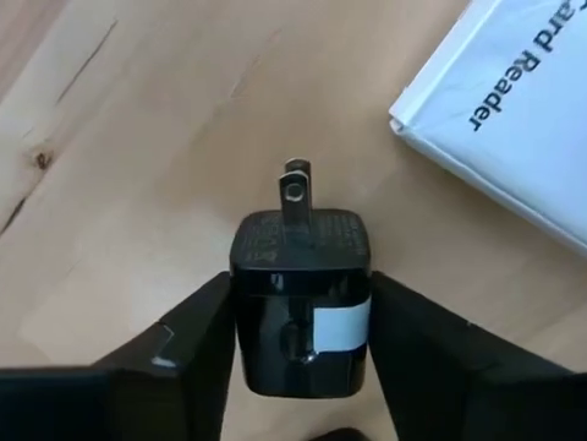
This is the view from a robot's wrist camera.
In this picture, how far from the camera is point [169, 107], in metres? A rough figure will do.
0.10
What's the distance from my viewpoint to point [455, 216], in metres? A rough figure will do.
0.11
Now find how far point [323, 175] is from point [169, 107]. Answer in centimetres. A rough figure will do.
5
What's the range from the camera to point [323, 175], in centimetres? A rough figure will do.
11
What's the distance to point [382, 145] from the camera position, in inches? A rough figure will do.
4
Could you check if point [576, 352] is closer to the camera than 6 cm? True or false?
false
